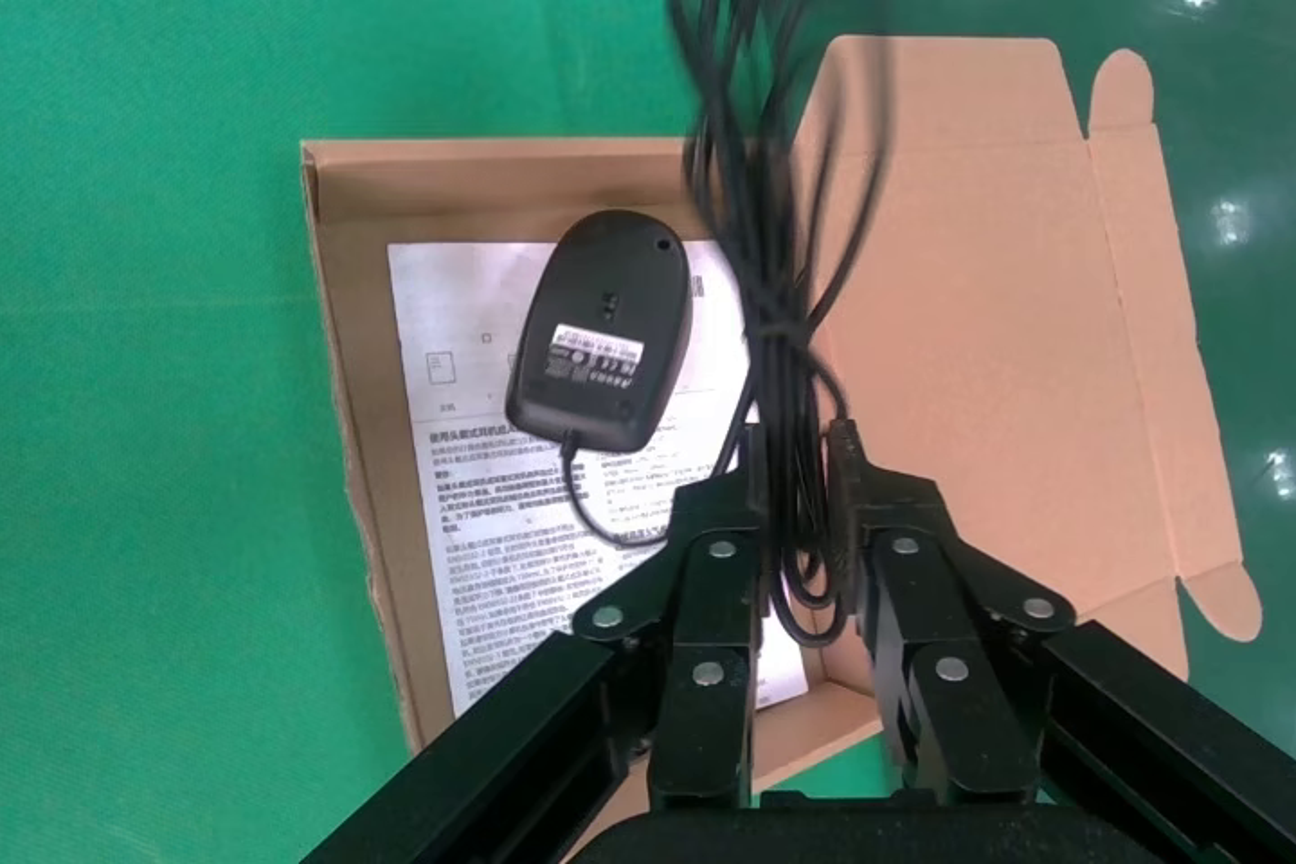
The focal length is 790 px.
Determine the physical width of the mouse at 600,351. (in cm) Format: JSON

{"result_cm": 6.0}

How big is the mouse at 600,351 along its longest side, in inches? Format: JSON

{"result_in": 3.7}

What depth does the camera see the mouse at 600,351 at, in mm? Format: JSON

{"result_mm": 290}

